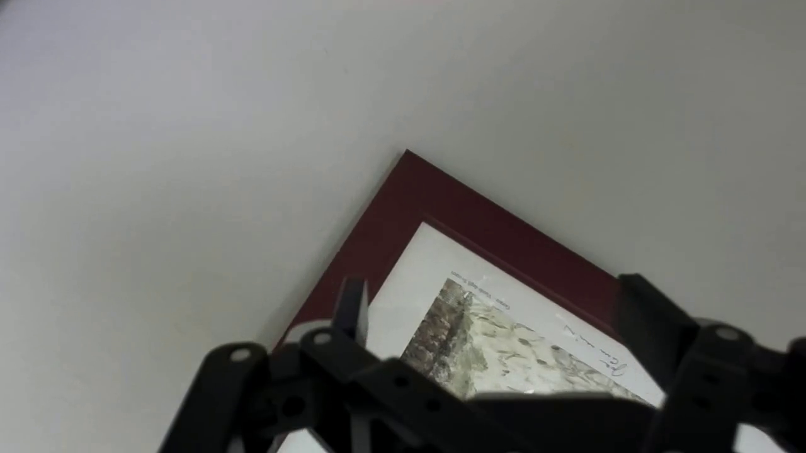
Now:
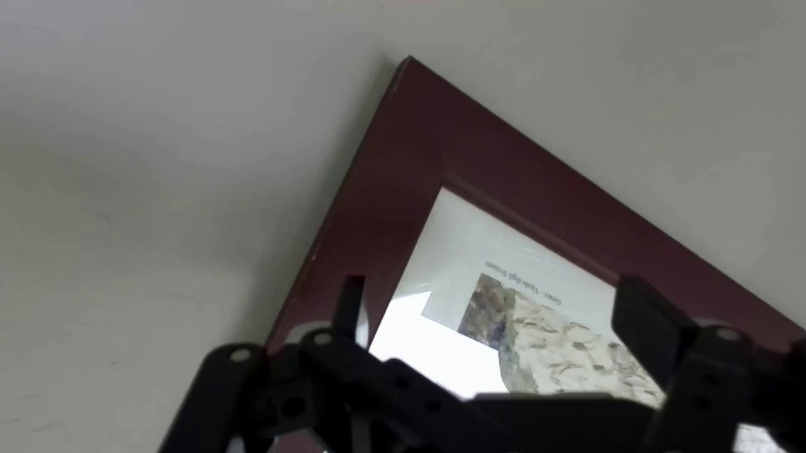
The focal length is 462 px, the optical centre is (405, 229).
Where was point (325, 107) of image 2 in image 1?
[358, 175]
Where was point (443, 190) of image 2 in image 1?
[423, 223]
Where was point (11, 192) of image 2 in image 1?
[212, 209]
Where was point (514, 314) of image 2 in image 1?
[470, 309]
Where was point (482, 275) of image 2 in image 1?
[448, 280]
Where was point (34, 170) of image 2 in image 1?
[222, 200]
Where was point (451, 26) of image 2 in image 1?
[436, 133]
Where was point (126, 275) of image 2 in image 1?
[251, 252]
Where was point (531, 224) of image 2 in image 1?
[482, 250]
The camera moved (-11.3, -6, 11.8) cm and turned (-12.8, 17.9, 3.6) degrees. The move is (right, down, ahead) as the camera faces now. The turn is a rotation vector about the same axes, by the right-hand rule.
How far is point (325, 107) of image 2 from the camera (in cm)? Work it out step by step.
Match in image 1: (358, 175)
Lens distortion: small
With the camera's turn undone = (358, 175) rotated by (12.8, -17.9, -3.6) degrees = (187, 63)
Disparity in x = 187 - 325 = -138 px
Pixels from centre = 187 - 405 = -218 px
Depth = (focal length · move right - pixels from centre · move ahead) / disparity = (462 · (-11.3) - (-218) · 11.8) / (-138) = (-5220.6 - (-2572.4)) / (-138) = -2648.2 / (-138) = 19.2 cm
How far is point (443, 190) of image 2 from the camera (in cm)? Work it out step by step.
Match in image 1: (423, 223)
Lens distortion: small
With the camera's turn undone = (423, 223) rotated by (12.8, -17.9, -3.6) degrees = (269, 118)
Disparity in x = 269 - 443 = -174 px
Pixels from centre = 269 - 405 = -136 px
Depth = (focal length · move right - pixels from centre · move ahead) / disparity = (462 · (-11.3) - (-136) · 11.8) / (-174) = (-5220.6 - (-1604.8)) / (-174) = -3615.8 / (-174) = 20.8 cm
